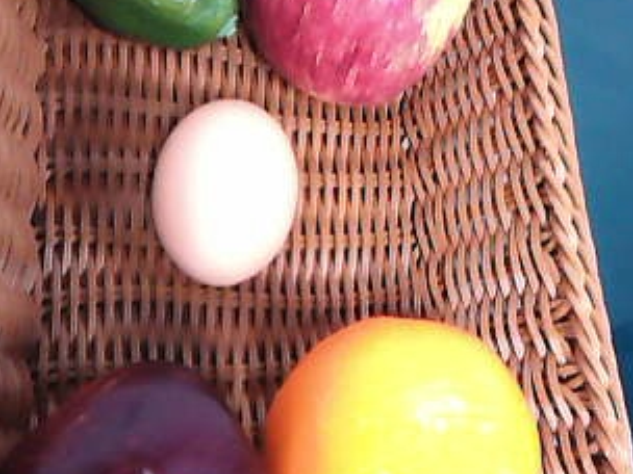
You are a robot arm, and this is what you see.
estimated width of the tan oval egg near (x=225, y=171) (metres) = 0.042
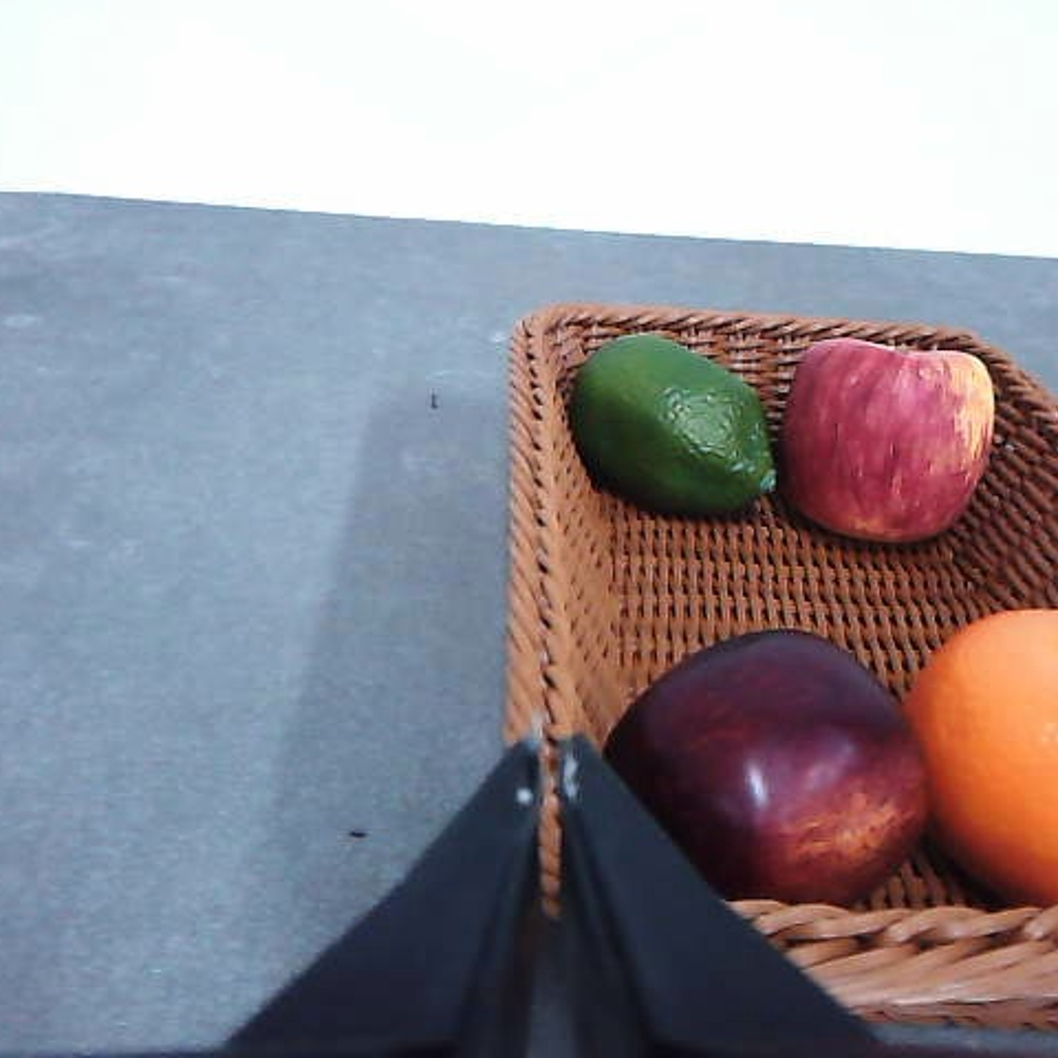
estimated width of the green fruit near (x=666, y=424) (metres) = 0.056
